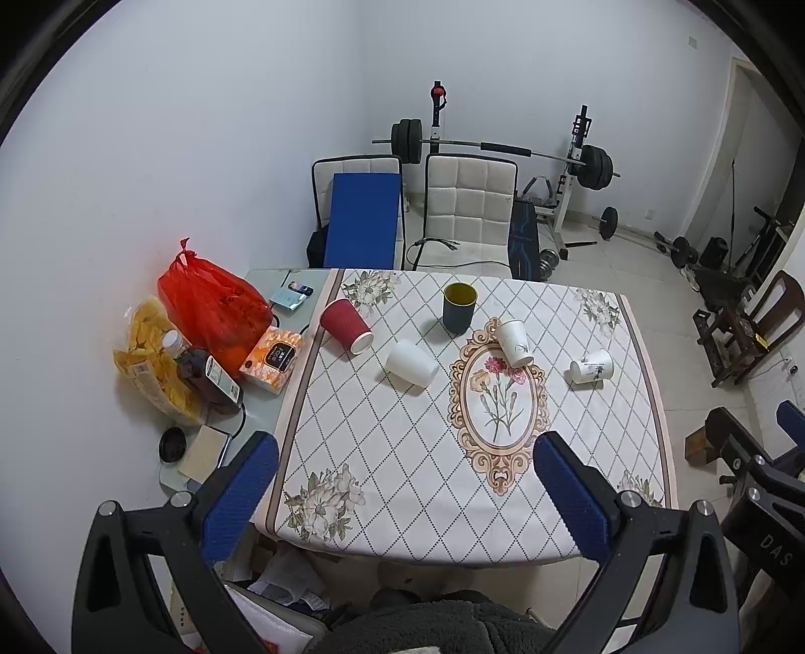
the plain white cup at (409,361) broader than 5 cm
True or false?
true
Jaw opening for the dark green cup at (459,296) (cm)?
around 6.8 cm
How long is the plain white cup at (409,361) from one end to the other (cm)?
around 10.3 cm
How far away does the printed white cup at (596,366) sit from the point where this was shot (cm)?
around 60.1 cm
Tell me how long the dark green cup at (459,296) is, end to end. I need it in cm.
around 12.2 cm
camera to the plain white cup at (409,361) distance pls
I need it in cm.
around 62.4 cm
